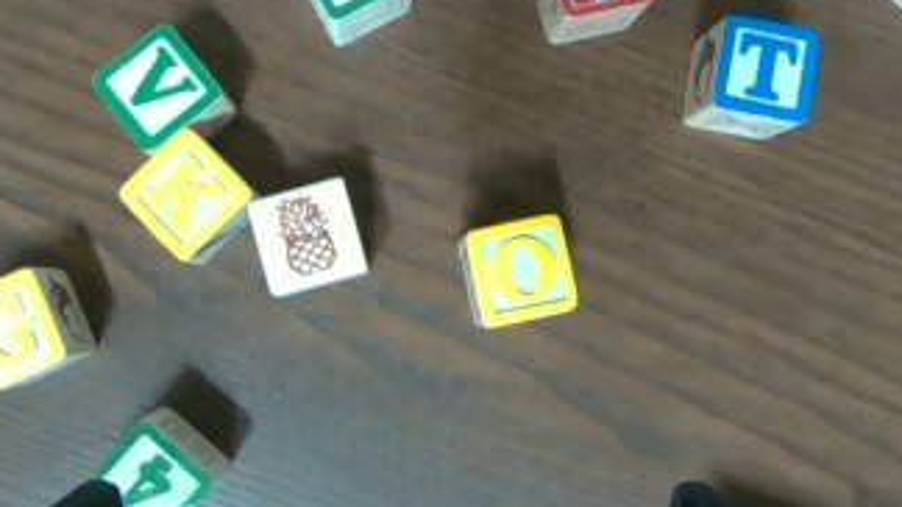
Is the yellow-faced cube at (510, 254) more than 2 centimeters in width? Answer yes or no.
=> Yes.
Ignore everything else; how wide is the yellow block at (185, 196)? (Unit: centimeters) Digits only.
=> 3.1
